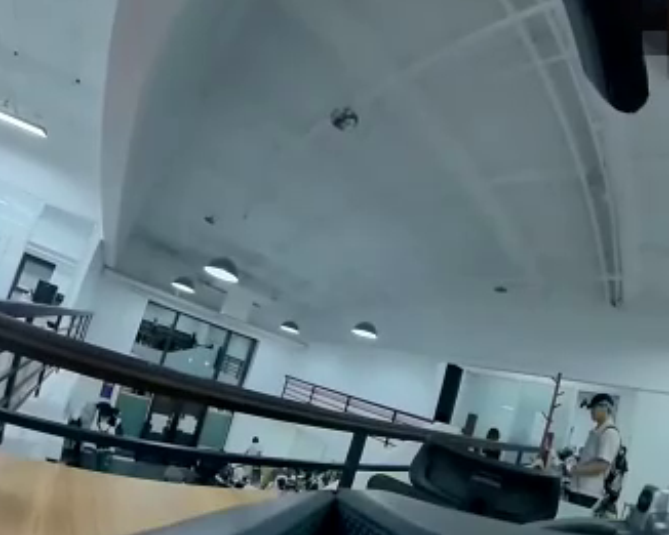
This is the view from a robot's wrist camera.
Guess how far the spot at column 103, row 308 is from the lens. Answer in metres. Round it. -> ~4.90 m.
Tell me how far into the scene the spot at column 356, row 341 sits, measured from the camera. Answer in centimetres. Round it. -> ~587 cm.
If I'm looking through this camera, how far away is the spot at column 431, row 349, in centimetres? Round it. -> ~513 cm.
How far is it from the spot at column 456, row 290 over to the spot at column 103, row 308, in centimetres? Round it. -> ~649 cm.
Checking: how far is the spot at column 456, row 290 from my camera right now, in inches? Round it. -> ~210 in.
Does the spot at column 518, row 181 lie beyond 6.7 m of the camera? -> Nope.
